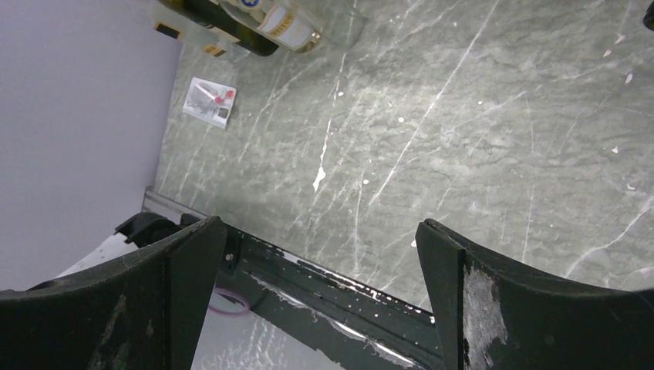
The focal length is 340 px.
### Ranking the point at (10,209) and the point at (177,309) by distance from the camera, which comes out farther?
the point at (10,209)

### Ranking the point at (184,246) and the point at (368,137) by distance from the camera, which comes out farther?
the point at (368,137)

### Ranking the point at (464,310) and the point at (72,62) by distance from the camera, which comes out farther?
the point at (72,62)

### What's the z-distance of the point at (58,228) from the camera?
~69.3 centimeters

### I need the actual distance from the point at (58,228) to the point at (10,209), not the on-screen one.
~8.7 centimeters

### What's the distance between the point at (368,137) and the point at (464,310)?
~38.3 centimeters

